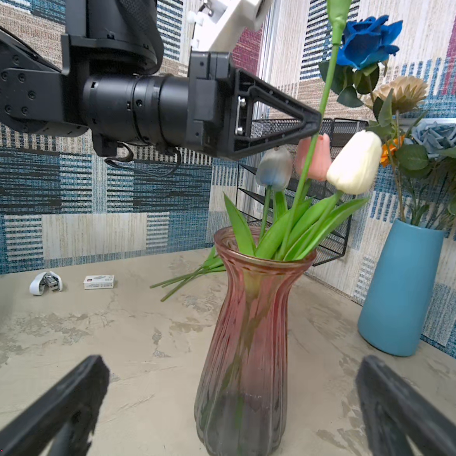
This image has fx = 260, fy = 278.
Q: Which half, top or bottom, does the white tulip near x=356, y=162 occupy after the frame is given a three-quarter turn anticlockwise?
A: bottom
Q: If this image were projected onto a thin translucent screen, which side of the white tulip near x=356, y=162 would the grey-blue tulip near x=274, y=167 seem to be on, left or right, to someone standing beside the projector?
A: left
